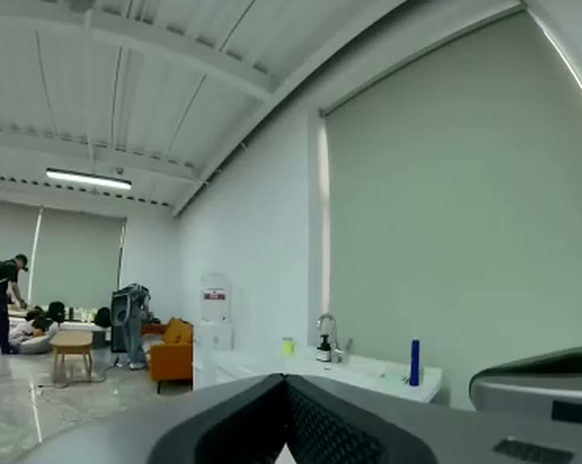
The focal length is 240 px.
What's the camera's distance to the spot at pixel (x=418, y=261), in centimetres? 108.8 centimetres
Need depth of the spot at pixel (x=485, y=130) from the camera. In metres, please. 0.912 metres
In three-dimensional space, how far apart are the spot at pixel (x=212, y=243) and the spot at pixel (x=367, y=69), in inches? 96.0 inches
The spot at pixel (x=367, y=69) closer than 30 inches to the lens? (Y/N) N
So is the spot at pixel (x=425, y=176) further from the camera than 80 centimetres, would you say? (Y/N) Y
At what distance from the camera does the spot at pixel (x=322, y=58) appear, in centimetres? 148.2 centimetres
